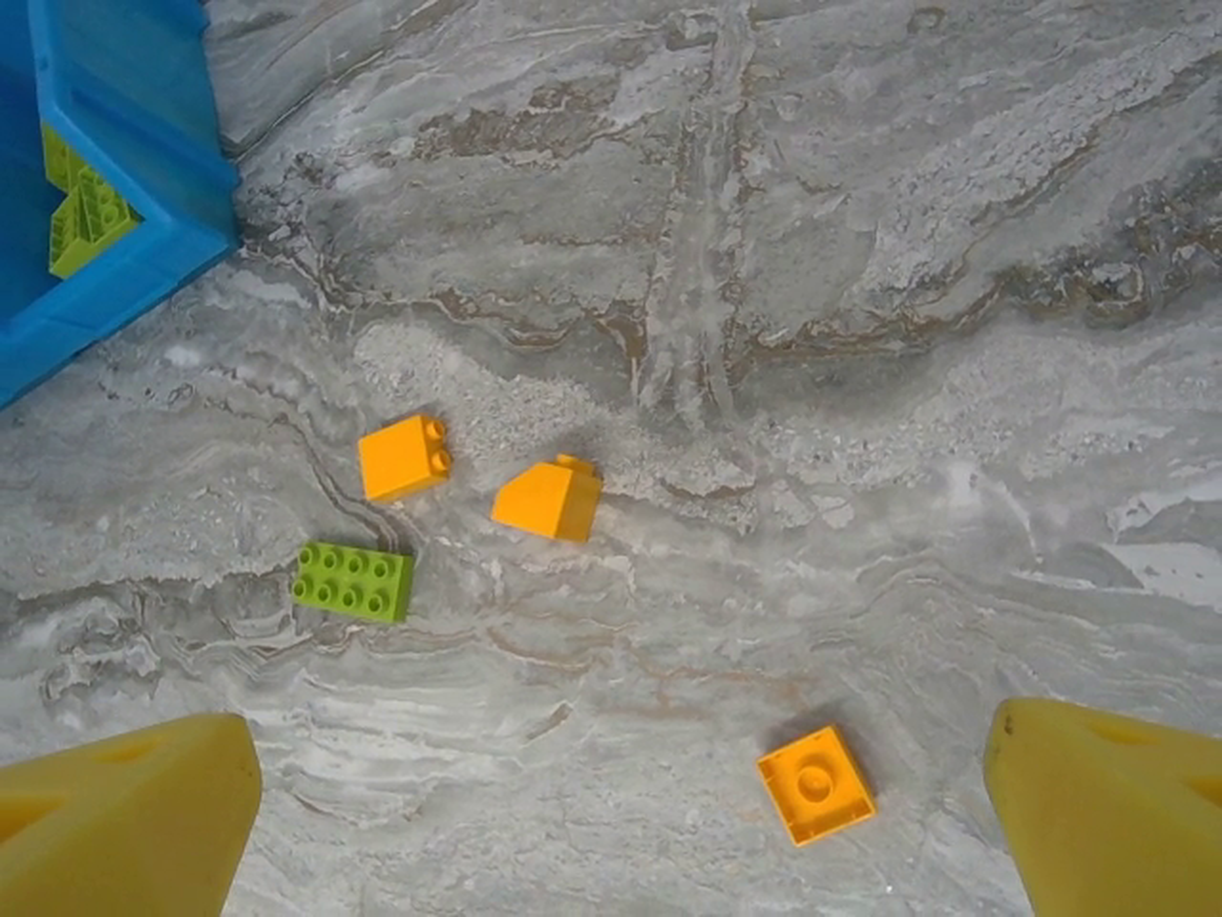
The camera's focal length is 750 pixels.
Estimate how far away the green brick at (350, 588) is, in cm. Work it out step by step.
Actual size ≈ 3.0 cm
Opposite edges: (347, 613), (357, 549)
Apparent size = √((357 - 347)² + (613 - 549)²) = 65 px
Depth = focal length × actual size / apparent size = 750 × 3.0 / 65 = 34.6 cm
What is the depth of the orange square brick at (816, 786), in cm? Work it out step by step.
Actual size ≈ 3.2 cm
Opposite edges: (776, 807), (856, 766)
Apparent size = √((856 - 776)² + (807 - 766)²) = 90 px
Depth = focal length × actual size / apparent size = 750 × 3.2 / 90 = 26.7 cm
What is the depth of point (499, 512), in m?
0.310
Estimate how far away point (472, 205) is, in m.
0.383
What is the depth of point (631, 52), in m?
0.362
